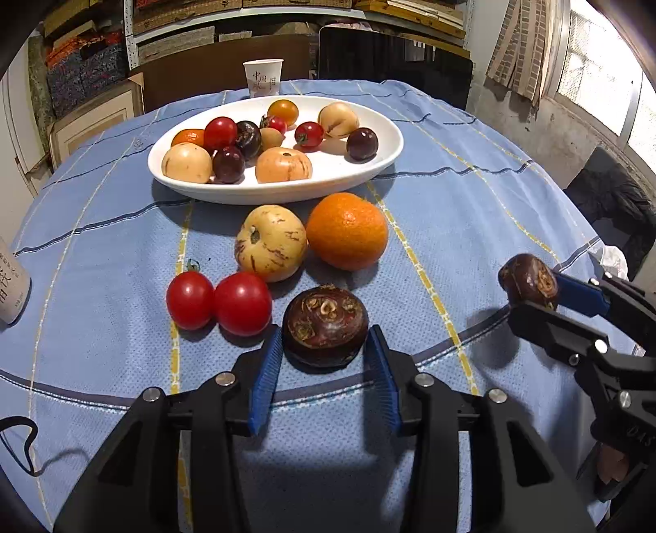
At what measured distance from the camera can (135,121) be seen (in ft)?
1.231

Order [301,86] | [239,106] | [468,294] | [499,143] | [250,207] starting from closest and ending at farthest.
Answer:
[468,294]
[250,207]
[239,106]
[499,143]
[301,86]

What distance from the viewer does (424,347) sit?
128 mm

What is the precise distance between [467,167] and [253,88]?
378mm

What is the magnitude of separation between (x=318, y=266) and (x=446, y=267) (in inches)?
3.50

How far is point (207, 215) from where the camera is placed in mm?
180

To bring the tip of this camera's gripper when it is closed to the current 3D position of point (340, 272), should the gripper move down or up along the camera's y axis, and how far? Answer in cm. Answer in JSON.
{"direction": "up", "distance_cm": 3.4}

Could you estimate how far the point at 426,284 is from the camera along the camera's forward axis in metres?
0.153

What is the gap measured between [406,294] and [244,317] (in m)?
0.095

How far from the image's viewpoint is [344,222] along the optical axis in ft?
0.421

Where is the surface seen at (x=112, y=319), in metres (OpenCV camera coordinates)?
(-0.141, 0.033, 0.121)

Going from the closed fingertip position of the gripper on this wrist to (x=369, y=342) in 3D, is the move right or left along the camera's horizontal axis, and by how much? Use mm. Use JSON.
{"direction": "right", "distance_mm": 22}

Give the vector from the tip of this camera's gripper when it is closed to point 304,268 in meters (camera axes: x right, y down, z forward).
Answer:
(-0.012, -0.036, 0.025)

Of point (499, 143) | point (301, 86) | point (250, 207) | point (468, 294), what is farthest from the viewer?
point (301, 86)

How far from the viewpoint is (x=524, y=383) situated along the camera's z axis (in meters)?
0.109

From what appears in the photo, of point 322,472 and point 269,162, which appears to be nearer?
point 322,472

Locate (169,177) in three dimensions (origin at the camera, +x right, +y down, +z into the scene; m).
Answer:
(-0.117, -0.070, 0.155)

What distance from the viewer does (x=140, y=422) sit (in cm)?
5.0

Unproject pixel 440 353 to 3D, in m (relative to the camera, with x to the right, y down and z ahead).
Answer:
(0.065, 0.046, 0.125)

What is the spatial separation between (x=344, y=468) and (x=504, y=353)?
11.6 cm

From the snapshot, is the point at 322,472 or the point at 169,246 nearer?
the point at 322,472

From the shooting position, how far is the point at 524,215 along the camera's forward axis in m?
0.213

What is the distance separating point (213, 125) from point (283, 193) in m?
0.104

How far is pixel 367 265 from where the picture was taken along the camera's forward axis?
0.457 ft

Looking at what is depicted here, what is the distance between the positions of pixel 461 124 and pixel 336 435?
51.8 cm

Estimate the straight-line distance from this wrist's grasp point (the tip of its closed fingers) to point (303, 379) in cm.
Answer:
2.6

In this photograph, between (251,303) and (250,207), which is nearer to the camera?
(251,303)
